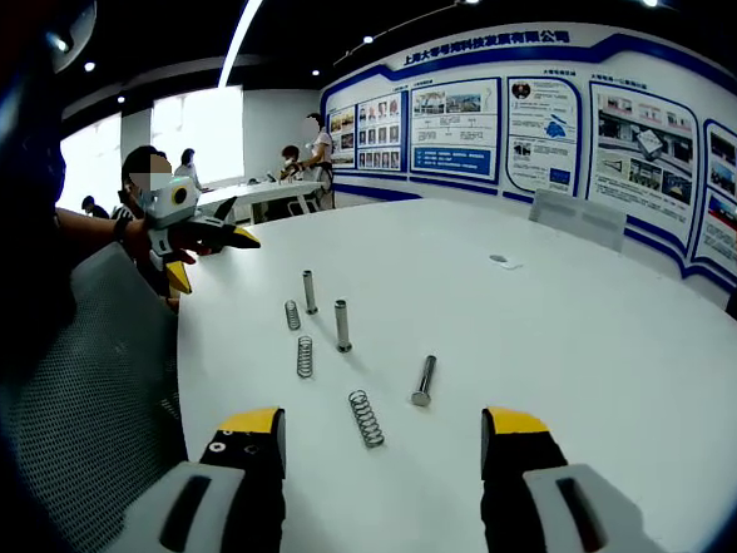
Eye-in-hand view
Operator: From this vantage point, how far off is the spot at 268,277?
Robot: approximately 45.8 cm
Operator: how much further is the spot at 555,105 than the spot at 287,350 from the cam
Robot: approximately 110.2 cm
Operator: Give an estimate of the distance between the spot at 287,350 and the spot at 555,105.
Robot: approximately 241.3 cm
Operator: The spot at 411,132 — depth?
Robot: approximately 282.0 cm
